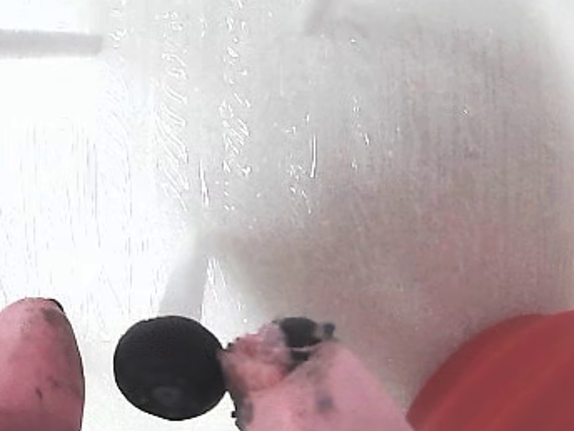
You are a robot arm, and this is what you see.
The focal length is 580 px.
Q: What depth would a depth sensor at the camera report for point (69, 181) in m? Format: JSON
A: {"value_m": 0.138}
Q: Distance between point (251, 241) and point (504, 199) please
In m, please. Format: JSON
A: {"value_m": 0.063}
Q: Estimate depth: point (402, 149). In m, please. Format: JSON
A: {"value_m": 0.150}
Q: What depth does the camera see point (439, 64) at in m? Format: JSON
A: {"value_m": 0.150}
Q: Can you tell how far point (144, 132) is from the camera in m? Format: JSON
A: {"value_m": 0.141}
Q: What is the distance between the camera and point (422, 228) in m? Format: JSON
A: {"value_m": 0.153}
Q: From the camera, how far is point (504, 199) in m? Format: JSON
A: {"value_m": 0.156}
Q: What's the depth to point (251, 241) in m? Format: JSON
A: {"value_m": 0.147}
